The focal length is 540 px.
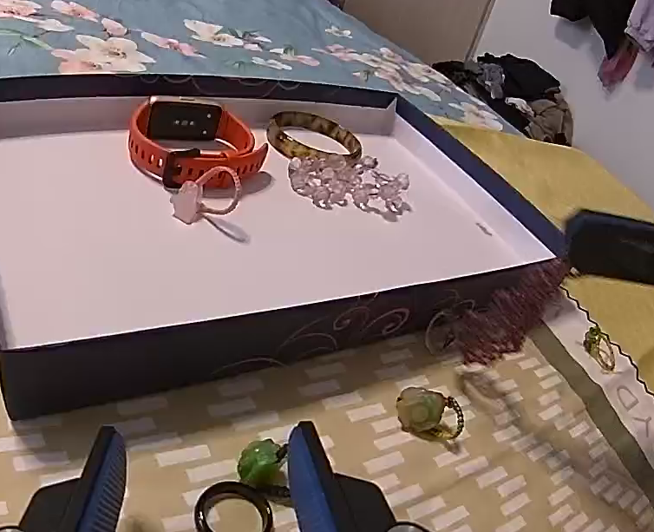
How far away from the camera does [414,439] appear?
18.7cm

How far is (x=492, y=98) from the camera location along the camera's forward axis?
5.507 ft

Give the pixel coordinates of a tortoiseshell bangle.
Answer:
(313, 134)

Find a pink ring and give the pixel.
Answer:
[200, 195]

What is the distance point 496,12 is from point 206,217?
2.088 metres

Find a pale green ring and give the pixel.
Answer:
[424,414]

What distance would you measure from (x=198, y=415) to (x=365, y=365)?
0.072m

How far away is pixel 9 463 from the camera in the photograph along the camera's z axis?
0.402 feet

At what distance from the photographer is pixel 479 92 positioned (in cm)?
172.3

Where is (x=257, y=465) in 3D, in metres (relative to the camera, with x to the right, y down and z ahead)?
(-0.018, 0.057, 0.144)

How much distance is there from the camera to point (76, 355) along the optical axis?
0.423 feet

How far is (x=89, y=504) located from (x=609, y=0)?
182.2cm

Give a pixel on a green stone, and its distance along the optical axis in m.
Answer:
(260, 461), 0.144 m

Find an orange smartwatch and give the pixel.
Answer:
(192, 147)

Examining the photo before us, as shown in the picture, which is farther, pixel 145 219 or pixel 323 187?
pixel 323 187

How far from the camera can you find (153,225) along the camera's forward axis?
22.4 cm

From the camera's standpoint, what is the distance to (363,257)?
0.856 feet

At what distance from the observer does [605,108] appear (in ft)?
5.264

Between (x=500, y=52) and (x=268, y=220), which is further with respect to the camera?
(x=500, y=52)

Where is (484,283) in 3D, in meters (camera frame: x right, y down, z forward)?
(0.072, 0.007, 0.236)

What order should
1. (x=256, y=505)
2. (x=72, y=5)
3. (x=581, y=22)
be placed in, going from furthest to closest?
(x=581, y=22)
(x=72, y=5)
(x=256, y=505)

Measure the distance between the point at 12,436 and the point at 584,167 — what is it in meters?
0.609

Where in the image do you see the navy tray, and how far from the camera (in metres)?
[166,364], 0.153 metres
